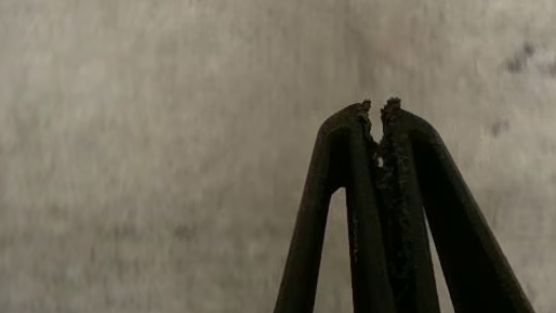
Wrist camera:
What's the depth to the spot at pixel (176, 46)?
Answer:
430 millimeters
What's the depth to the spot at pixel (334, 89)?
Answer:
437 millimeters
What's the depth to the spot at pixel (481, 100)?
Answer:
437 millimeters
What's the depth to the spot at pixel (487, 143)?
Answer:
447 millimeters
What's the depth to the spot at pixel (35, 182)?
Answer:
468 millimeters
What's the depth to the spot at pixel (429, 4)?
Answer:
415 millimeters
